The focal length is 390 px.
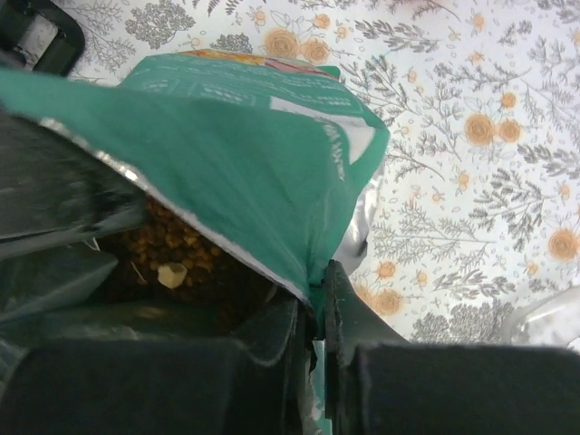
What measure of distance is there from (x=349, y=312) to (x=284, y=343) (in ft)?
0.076

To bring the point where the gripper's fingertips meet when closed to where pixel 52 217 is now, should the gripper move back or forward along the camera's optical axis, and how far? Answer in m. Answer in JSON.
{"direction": "back", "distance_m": 0.060}

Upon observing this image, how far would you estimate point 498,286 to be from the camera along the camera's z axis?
46.4 cm

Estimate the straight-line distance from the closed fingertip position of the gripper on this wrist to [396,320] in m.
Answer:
0.345

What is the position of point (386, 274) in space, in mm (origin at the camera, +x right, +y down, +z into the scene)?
(115, 67, 458)

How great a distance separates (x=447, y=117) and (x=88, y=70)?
42.0 cm

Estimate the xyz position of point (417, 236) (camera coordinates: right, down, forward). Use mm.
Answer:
(154, 24, 462)

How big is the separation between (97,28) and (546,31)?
0.548 meters

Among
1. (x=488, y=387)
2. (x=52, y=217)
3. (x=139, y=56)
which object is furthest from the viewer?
(x=139, y=56)

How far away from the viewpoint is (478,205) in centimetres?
46.8

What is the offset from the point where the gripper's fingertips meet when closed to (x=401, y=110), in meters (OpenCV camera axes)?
(0.125, -0.150, 0.320)

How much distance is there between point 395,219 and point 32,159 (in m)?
0.421

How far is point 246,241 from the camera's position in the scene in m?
0.108

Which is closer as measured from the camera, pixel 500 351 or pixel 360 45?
pixel 500 351

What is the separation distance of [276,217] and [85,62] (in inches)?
17.12

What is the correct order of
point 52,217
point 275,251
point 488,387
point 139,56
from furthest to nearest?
point 139,56, point 275,251, point 52,217, point 488,387

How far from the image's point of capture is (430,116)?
0.470m

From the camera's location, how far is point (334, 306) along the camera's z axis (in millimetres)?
96

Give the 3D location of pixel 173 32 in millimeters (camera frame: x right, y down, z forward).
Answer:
(-132, -212, 458)

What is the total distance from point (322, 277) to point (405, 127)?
0.388 metres

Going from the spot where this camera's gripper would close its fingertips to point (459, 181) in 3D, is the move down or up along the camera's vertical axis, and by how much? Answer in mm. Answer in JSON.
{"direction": "up", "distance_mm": 64}

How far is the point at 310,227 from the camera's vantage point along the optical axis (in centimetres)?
12.9

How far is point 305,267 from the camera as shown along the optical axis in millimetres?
123

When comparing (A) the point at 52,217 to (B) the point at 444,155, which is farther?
(B) the point at 444,155

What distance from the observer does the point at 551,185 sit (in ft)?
1.555

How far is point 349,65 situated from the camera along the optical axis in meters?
0.468

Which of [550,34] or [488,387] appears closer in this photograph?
[488,387]
